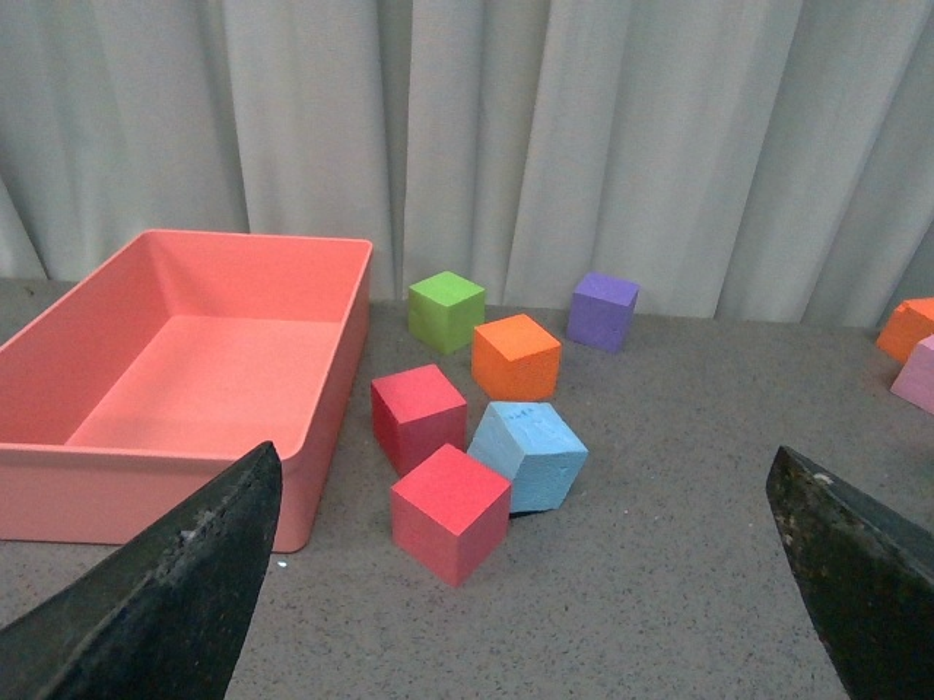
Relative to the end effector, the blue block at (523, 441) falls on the right.
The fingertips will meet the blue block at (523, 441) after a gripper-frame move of 32 mm to the right, 190 mm down and 253 mm forward.
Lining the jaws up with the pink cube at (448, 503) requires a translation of 20 mm to the left and 201 mm down.
